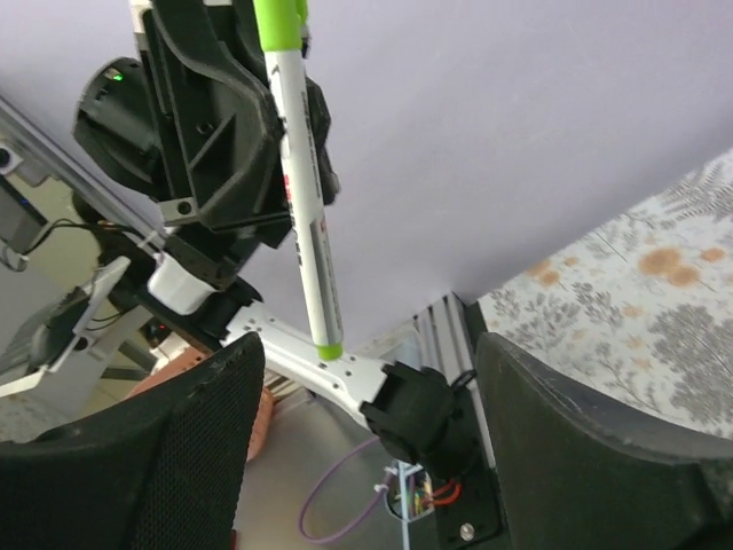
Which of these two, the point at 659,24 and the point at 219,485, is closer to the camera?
the point at 219,485

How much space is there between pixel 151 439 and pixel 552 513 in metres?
0.07

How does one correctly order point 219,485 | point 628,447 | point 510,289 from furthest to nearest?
point 510,289 > point 219,485 > point 628,447

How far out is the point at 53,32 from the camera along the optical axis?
0.60 metres

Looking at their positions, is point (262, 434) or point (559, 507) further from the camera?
point (262, 434)

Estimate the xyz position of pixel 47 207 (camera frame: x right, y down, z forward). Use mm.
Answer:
(-459, -96, 715)

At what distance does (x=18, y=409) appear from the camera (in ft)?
6.28

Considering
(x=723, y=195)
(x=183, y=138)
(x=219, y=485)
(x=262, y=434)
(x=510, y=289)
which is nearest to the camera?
(x=219, y=485)

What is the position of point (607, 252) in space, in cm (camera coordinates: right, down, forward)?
(31.7, -2.9, 64.4)

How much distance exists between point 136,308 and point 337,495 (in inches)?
16.44

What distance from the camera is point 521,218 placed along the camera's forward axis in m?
0.74

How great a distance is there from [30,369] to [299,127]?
668 millimetres

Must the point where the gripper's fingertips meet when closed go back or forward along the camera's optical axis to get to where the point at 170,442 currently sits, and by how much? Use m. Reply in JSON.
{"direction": "back", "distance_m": 0.069}

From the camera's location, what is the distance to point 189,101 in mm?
207

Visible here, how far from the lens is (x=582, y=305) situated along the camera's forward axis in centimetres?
61.1

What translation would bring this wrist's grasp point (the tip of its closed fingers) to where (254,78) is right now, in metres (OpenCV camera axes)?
(-0.037, -0.082, 0.008)

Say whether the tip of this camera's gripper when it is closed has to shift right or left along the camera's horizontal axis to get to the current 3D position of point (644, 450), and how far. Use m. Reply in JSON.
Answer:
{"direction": "right", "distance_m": 0.034}

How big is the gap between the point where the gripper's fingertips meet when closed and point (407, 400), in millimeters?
356

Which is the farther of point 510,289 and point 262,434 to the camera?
point 262,434

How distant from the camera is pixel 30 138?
2.142 feet

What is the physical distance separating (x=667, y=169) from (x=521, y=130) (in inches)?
8.87

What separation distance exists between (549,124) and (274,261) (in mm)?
445

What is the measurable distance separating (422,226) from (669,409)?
40.7 cm

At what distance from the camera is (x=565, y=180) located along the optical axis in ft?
2.32

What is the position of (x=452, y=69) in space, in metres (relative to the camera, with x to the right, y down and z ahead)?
(0.110, -0.260, 0.626)

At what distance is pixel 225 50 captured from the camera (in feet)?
0.64

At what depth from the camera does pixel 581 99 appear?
645 millimetres
